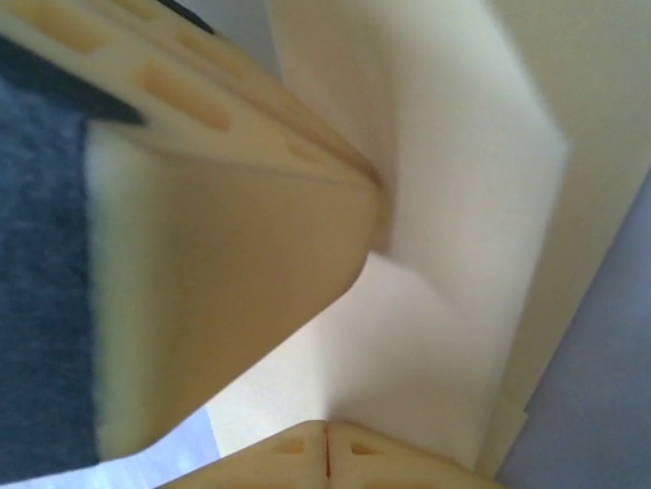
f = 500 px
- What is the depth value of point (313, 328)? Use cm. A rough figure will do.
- about 9 centimetres
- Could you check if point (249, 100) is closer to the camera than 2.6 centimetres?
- no
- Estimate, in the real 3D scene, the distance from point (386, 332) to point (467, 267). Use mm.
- about 19 millimetres
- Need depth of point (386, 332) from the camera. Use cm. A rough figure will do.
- about 8 centimetres
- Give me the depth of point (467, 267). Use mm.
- about 73 millimetres
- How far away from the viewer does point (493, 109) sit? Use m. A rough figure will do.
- about 0.07 metres
